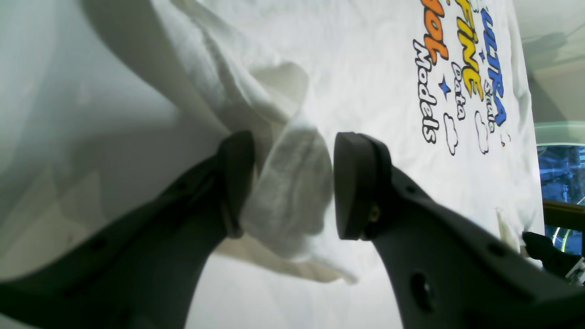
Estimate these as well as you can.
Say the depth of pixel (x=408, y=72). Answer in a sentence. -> Seen from the camera, pixel (x=408, y=72) lies at a depth of 21.8 cm.
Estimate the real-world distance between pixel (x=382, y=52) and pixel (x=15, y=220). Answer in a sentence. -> A string stretched from pixel (x=382, y=52) to pixel (x=15, y=220) would measure 22.7 cm.
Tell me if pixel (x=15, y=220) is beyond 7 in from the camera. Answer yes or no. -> no
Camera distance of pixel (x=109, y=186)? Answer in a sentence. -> Measured from the camera, pixel (x=109, y=186) is 9.2 cm away.
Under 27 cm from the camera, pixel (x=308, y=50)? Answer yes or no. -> yes
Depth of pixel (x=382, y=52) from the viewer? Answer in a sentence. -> Relative to the camera, pixel (x=382, y=52) sits at a depth of 19.8 cm.
